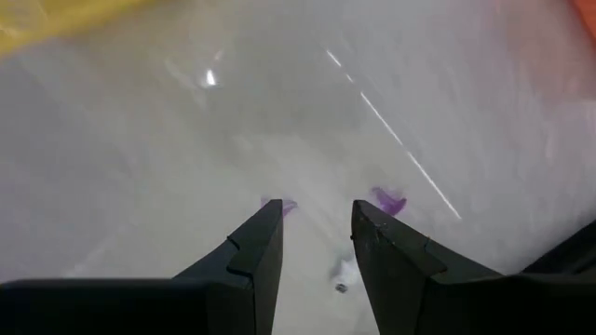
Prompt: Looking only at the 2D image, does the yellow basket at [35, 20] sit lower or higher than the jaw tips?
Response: higher

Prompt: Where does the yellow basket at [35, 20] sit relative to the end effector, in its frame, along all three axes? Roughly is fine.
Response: 15 centimetres left, 7 centimetres up, 8 centimetres forward

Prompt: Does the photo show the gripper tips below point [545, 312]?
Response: no

